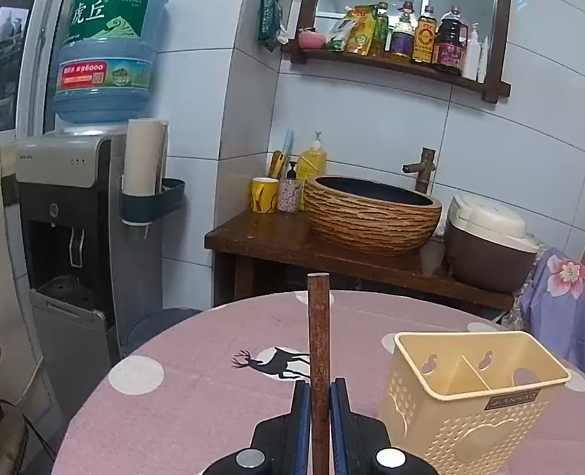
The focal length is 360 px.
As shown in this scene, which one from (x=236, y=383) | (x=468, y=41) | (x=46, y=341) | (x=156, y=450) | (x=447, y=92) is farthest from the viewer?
(x=447, y=92)

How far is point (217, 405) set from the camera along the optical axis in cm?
34.7

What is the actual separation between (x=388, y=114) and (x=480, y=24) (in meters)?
0.514

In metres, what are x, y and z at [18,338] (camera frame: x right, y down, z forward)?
(-0.809, 0.243, 0.778)

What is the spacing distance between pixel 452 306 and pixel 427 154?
50.9cm

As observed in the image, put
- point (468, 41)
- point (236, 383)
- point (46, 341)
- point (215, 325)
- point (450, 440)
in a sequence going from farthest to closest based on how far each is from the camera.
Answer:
point (468, 41), point (46, 341), point (215, 325), point (236, 383), point (450, 440)

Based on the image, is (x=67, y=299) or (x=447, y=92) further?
(x=447, y=92)

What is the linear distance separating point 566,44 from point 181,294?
1.624 meters

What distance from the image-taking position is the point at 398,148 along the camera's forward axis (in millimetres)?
1162

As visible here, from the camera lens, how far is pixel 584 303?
0.657 metres

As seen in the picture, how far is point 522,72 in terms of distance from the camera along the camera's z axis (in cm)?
97.2

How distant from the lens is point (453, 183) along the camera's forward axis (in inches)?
45.18

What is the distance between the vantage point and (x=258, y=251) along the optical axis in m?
0.867

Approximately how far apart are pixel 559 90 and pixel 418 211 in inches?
32.93

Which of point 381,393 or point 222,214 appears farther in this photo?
point 222,214

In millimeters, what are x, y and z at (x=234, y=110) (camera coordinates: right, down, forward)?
(-159, -348, 920)

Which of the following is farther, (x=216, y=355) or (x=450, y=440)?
(x=216, y=355)

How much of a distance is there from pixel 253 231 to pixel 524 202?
961 mm

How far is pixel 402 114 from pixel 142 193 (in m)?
0.862

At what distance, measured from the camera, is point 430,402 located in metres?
0.181

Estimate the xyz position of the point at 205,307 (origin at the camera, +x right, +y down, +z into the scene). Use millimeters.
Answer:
(-261, 202, 1025)

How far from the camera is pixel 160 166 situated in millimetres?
740

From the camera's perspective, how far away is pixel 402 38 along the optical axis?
3.203 feet
